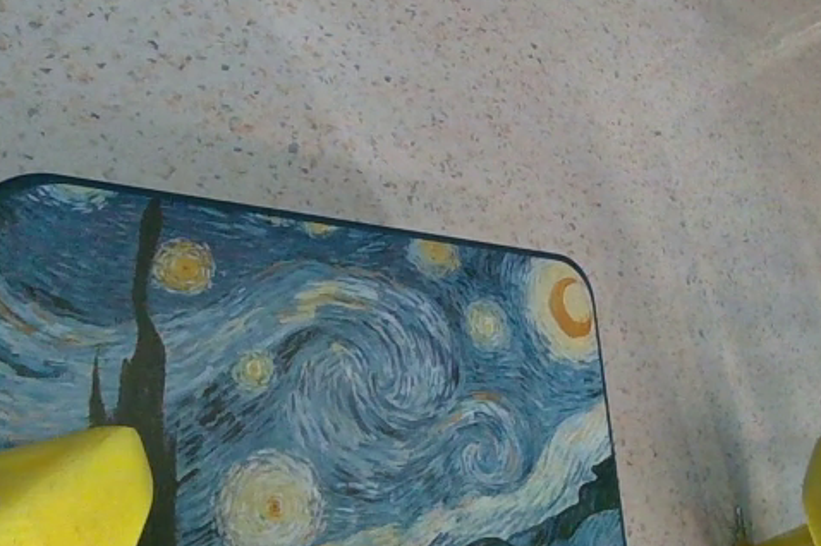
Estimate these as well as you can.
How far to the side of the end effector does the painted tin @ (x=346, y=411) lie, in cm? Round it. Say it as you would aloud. Three centimetres to the left.
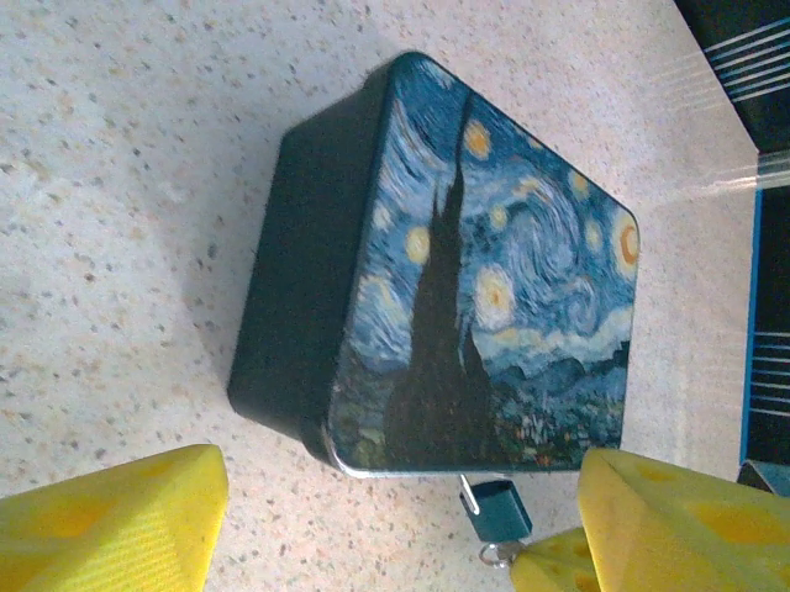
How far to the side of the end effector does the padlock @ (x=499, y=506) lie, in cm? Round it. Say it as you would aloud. Four centimetres to the right.
